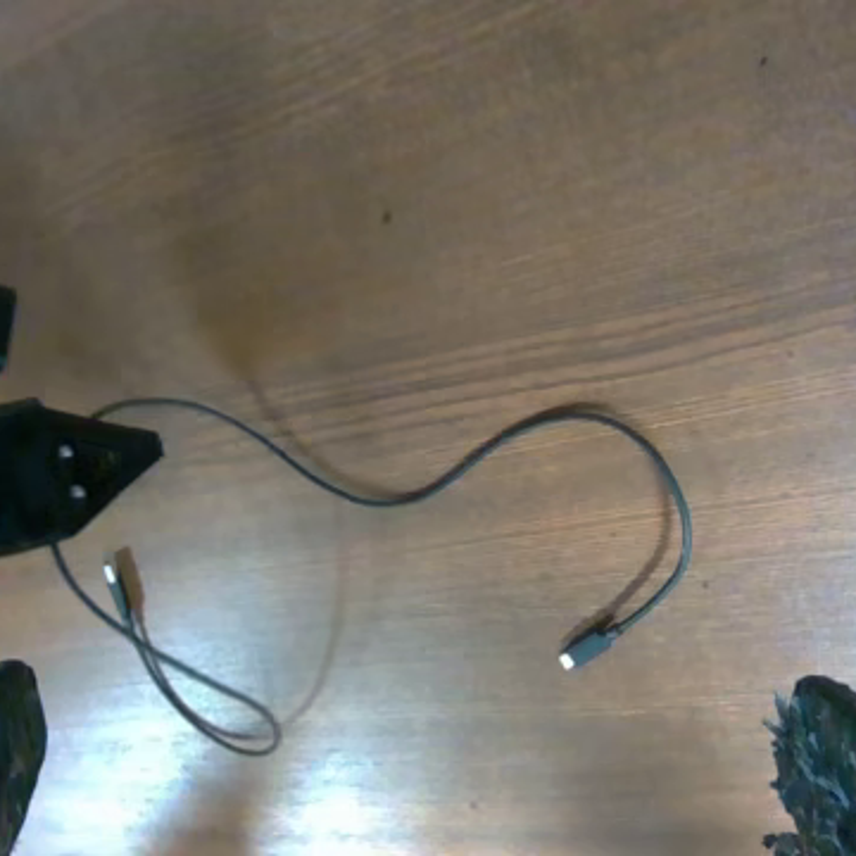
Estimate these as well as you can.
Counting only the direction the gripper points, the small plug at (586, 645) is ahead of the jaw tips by 10.0 inches.
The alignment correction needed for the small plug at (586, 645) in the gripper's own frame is 3.4 inches to the right and 8.0 inches down.
